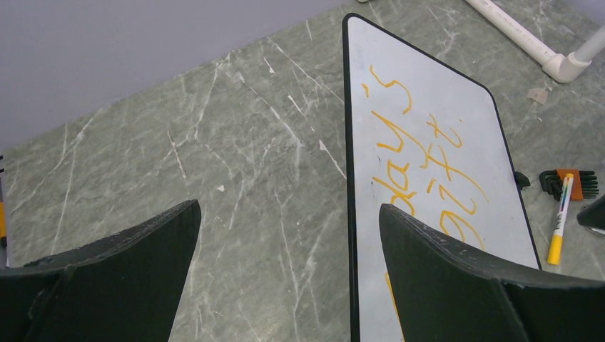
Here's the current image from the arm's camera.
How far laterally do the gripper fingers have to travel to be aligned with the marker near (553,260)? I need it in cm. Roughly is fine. right 34
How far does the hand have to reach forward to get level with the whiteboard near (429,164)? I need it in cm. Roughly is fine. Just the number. 15
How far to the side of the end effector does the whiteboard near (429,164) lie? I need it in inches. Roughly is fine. right 6
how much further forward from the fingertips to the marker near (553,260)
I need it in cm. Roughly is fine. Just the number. 9
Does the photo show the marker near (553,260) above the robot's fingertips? no
